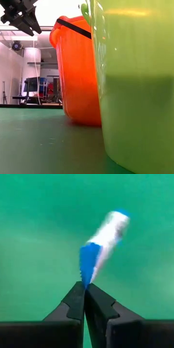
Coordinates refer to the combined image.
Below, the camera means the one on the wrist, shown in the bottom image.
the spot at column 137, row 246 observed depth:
0.198 metres
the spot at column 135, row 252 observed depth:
0.199 metres
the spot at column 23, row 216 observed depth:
0.224 metres
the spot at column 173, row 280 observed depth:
0.194 metres
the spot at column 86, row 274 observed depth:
0.098 metres
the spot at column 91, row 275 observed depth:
0.098 metres
